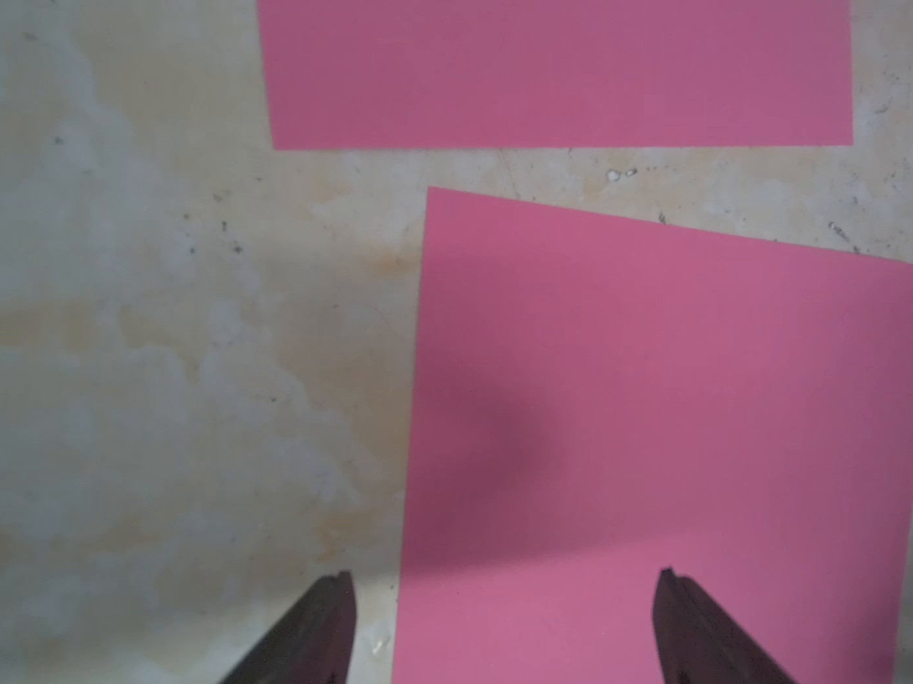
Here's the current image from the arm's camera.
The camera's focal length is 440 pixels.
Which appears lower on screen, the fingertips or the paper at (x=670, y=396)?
the fingertips
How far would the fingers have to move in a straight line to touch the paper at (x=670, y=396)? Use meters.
approximately 0.081 m
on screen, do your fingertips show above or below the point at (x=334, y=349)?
below
